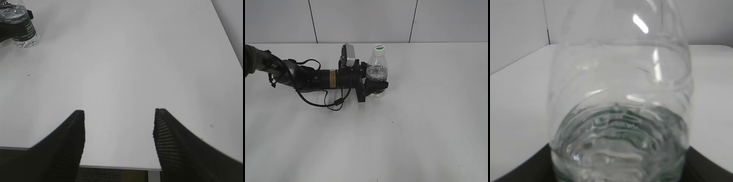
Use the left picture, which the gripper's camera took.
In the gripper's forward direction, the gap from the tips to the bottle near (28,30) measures 38.6cm.
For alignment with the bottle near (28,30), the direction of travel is left.
